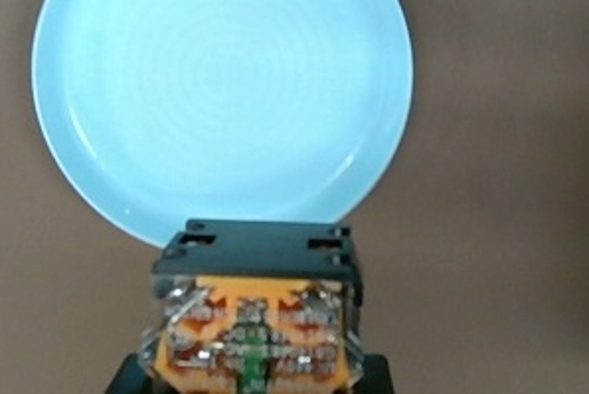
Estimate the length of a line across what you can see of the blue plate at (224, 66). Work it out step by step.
Actual span ~ 18.6 cm
Edges: (32, 84), (408, 34)
Apparent span = sqrt((408 - 32)**2 + (84 - 34)**2) = 379 px
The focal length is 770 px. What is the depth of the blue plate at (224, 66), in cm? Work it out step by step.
Depth = focal length * actual span / apparent span = 770 * 18.6 / 379 = 37.8 cm
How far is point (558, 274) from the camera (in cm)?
44.6
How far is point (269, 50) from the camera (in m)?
0.39
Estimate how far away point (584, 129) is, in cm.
42.2
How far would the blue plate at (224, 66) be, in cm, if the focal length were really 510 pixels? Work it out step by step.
Depth = focal length * actual span / apparent span = 510 * 18.6 / 379 = 25.0 cm
